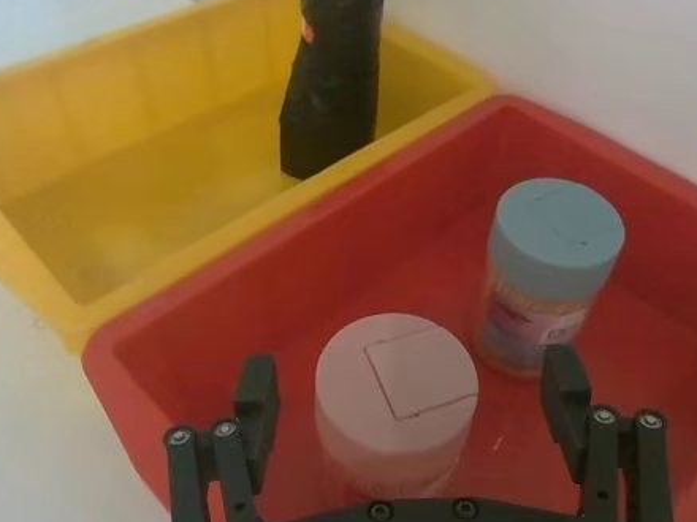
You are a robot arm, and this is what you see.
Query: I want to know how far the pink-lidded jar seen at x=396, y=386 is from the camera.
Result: 18.3 cm
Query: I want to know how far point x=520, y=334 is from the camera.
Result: 25.0 cm
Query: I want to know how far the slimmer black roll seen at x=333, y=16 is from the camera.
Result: 29.3 cm
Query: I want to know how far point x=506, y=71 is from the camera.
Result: 32.3 cm
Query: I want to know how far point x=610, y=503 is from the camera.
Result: 12.7 cm
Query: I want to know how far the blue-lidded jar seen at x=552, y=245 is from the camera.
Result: 22.2 cm
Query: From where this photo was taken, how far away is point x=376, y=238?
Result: 28.6 cm
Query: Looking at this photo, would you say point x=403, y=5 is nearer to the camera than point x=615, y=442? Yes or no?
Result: no
